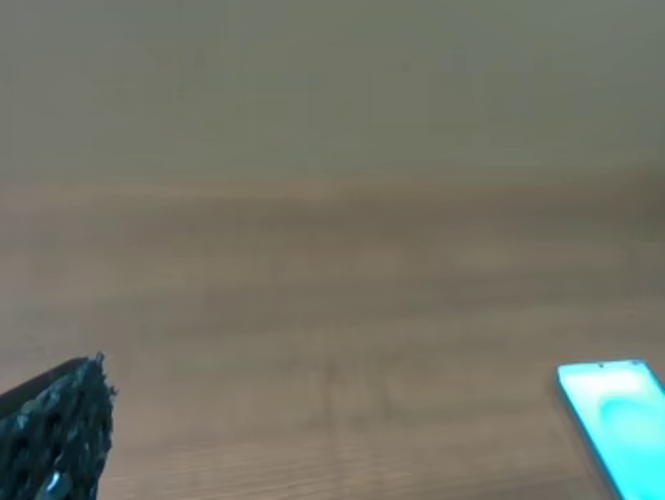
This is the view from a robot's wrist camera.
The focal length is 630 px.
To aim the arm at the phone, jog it 13.7 centimetres to the right and 23.7 centimetres down.
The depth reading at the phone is 39.5 centimetres.
